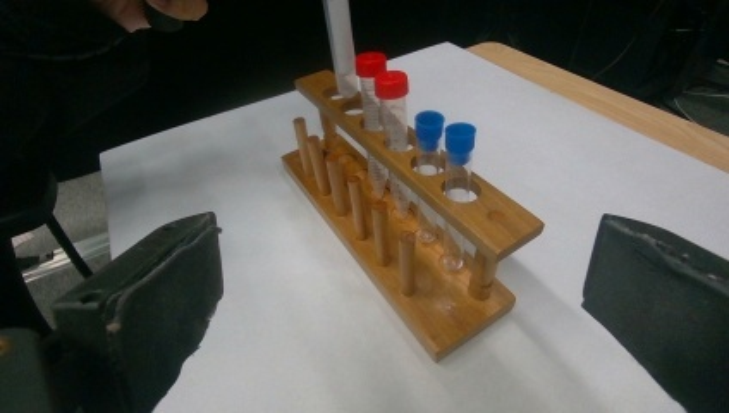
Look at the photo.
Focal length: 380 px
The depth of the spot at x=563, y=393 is 0.21m.
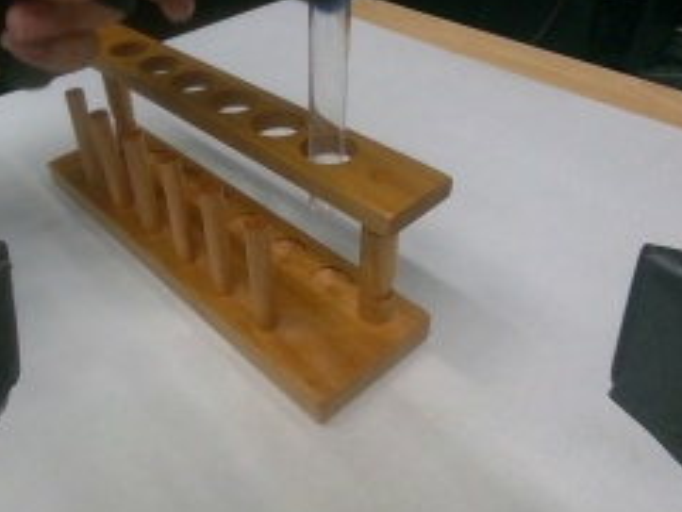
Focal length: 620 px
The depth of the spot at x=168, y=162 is 0.26m.
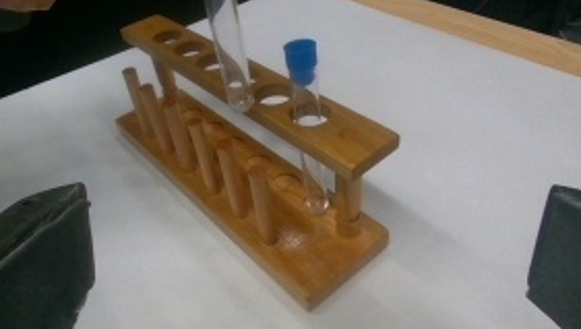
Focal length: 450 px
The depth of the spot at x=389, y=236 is 0.27m.
